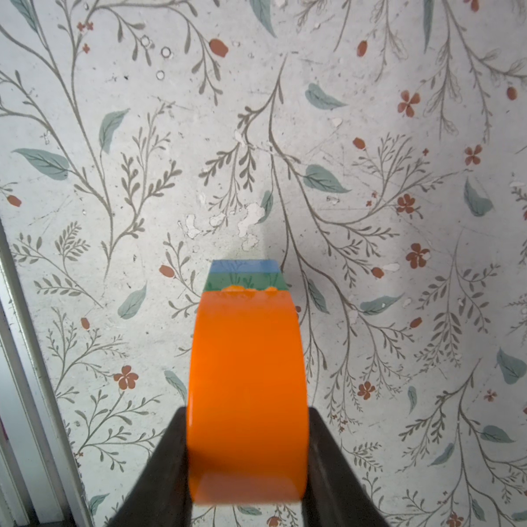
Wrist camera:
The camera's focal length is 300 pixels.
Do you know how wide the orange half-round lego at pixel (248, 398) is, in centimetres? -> about 3.1 cm
